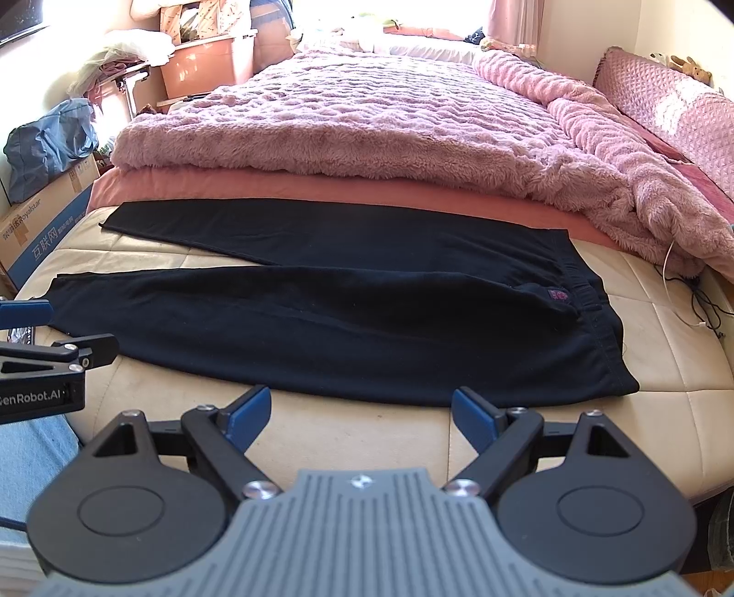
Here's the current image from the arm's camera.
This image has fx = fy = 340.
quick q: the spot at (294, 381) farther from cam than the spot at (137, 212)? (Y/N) N.
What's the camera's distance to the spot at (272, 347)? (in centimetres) 38.4 centimeters.
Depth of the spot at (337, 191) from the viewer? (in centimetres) 60.5 centimeters.
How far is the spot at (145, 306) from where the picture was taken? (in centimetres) 42.1 centimeters.
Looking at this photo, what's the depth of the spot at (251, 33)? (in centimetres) 151.3 centimeters.
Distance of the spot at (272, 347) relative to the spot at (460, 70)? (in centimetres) 191.3 centimeters.
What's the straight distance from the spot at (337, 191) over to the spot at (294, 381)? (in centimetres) 38.4 centimeters.
